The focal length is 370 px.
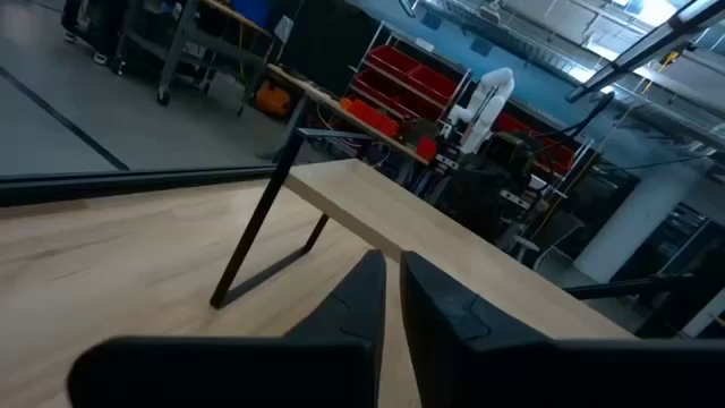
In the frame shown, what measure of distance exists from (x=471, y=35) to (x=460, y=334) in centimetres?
459.0

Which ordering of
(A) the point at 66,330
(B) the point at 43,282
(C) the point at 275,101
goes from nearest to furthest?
(A) the point at 66,330, (B) the point at 43,282, (C) the point at 275,101

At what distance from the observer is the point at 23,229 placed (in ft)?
0.98

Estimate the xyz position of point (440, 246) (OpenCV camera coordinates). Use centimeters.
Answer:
(6.7, 3.5, 32.6)

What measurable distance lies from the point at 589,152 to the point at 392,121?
203.2 cm

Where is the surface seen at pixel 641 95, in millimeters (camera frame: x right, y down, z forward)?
(2591, -1047, 3396)

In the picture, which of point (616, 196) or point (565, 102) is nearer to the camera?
point (616, 196)

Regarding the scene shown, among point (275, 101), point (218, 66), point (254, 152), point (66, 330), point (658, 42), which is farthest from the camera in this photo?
point (275, 101)

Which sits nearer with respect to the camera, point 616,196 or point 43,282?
point 43,282

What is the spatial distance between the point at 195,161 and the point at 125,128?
50.2cm

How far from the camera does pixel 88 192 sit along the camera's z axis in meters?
0.37

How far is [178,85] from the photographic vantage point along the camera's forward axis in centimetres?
396.6

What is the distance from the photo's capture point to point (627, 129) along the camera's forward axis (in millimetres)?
3486

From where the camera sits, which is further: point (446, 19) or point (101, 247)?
point (446, 19)

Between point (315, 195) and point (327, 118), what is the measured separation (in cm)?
339.9

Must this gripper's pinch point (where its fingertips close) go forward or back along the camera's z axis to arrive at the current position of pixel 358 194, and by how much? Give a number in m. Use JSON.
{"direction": "forward", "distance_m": 0.227}

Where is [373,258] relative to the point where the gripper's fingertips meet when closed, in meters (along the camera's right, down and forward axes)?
(-0.008, -0.005, -0.011)

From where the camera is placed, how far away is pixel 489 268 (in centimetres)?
35.2

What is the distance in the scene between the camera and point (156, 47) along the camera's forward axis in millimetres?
3297

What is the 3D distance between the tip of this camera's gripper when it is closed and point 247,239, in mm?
234

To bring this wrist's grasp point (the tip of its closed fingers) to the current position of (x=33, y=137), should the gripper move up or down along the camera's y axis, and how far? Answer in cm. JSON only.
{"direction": "up", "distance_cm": 38.7}

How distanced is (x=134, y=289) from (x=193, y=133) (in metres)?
3.09

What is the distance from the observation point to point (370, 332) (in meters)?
0.06

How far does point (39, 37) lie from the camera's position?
312.1 cm

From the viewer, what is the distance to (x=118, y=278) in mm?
304

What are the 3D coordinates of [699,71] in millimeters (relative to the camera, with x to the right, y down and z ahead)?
(2894, -1173, 3143)

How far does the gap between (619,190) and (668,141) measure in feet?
2.02
